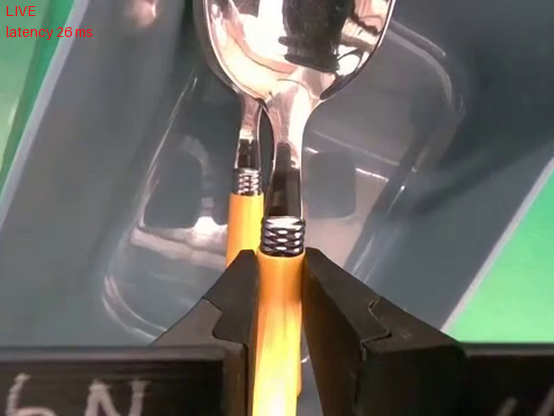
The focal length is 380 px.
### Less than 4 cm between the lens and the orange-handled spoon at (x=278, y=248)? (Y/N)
N

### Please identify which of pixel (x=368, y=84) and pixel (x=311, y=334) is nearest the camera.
pixel (x=311, y=334)

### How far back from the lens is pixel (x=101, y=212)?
14.9 cm

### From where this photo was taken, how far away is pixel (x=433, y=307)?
14.4 cm

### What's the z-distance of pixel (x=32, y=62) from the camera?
15.4 cm

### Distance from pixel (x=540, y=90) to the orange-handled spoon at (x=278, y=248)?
10.4 cm

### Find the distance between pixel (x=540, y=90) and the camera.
12.9 cm

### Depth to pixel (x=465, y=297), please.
13.8 cm

